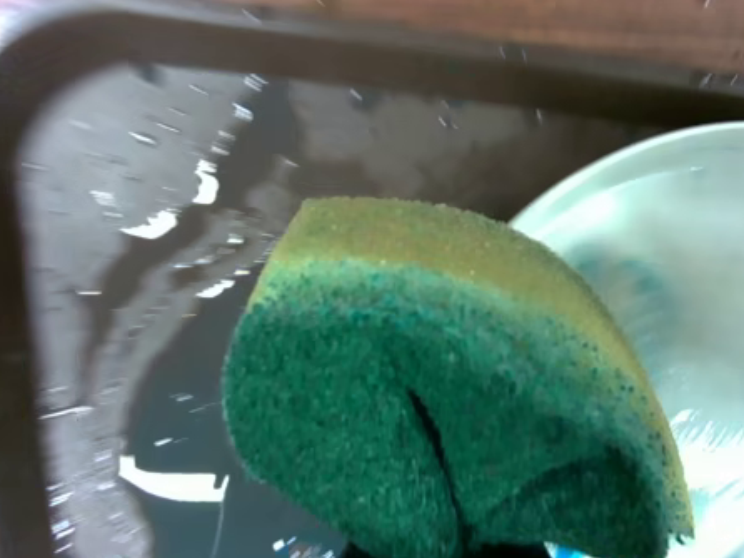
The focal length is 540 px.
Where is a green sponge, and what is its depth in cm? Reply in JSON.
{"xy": [442, 408], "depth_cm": 6.4}
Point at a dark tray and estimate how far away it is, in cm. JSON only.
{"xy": [628, 101], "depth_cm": 14.8}
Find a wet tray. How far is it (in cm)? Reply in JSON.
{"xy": [145, 127], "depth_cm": 13.7}
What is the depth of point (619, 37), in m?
0.150
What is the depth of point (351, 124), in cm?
14.3
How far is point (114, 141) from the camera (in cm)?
13.7
